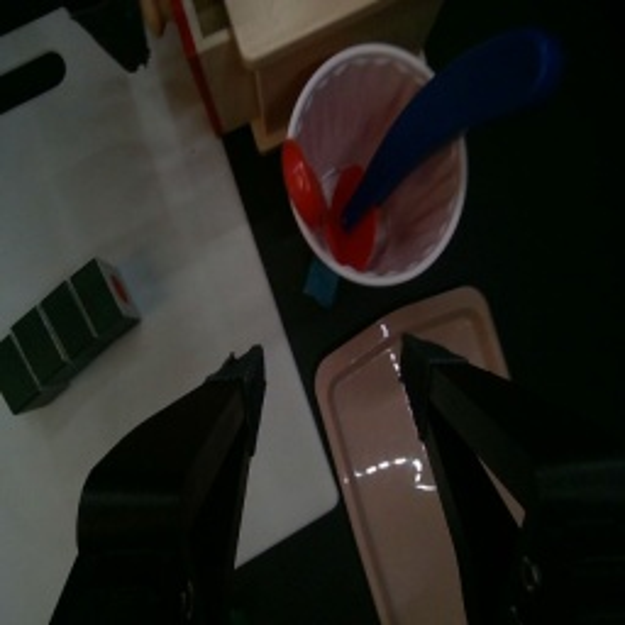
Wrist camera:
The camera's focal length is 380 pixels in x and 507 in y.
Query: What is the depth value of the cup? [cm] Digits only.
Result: 27.0
